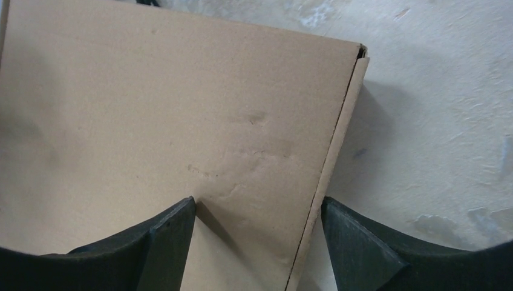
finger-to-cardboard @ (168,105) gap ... 74mm
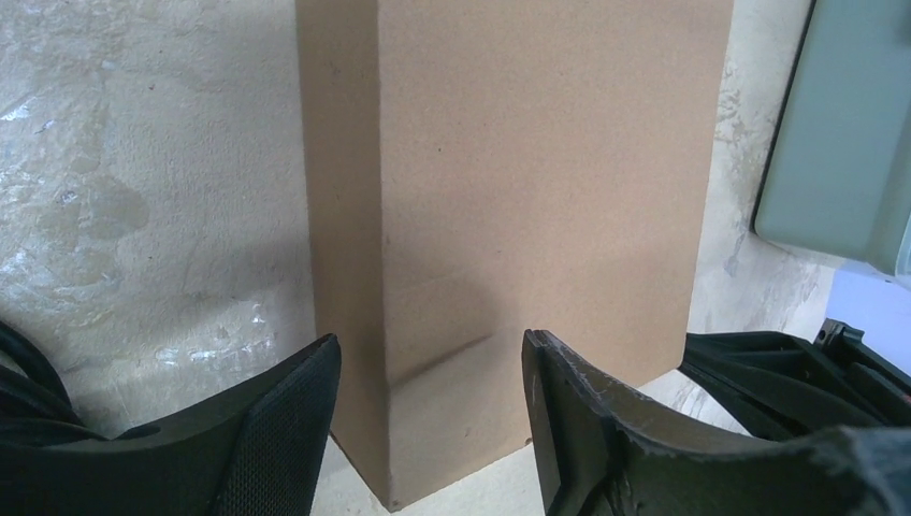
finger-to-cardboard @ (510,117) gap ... 72mm
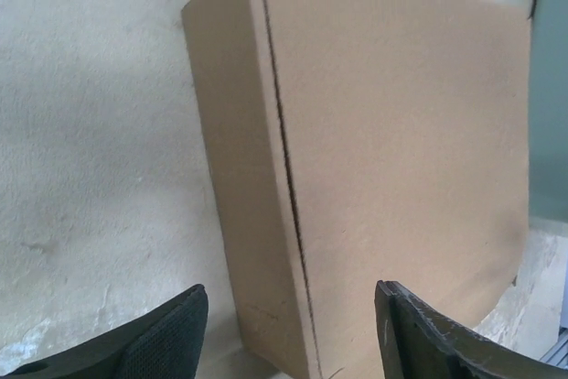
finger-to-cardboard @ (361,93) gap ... 96mm
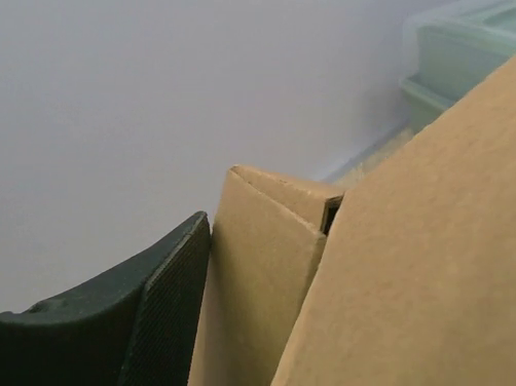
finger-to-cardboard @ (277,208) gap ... 39mm
